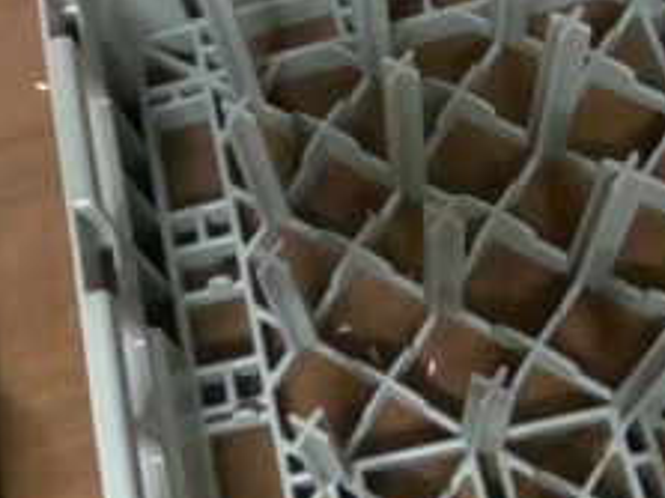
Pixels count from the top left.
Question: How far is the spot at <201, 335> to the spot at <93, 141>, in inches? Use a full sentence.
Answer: The Euclidean distance from the spot at <201, 335> to the spot at <93, 141> measures 3.6 inches.

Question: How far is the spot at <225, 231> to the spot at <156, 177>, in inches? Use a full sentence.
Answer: The Euclidean distance from the spot at <225, 231> to the spot at <156, 177> measures 1.4 inches.

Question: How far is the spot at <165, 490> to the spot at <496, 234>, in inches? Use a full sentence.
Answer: The Euclidean distance from the spot at <165, 490> to the spot at <496, 234> measures 6.3 inches.

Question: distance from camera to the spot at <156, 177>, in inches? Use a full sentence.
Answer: The picture puts the spot at <156, 177> at a depth of 15.5 inches.

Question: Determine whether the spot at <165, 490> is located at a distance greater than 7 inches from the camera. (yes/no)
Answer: Yes

